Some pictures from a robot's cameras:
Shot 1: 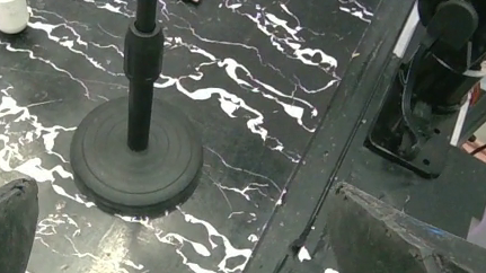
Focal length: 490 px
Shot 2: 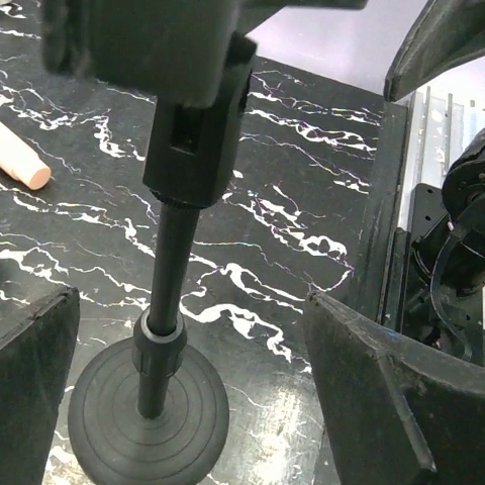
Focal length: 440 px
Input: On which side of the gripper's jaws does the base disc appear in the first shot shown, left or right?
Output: left
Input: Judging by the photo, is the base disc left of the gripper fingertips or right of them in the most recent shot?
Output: left
